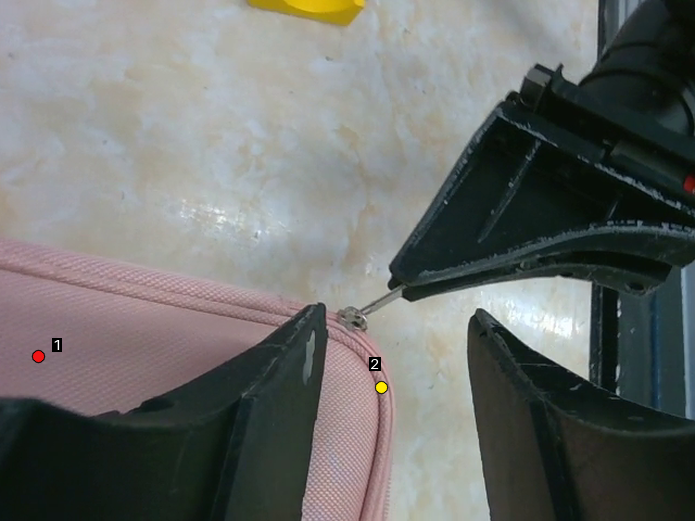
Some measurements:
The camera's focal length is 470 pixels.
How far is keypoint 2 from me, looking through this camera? About 0.200 m from the camera.
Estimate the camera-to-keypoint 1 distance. 0.226 m.
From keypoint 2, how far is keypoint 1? Just about 0.157 m.
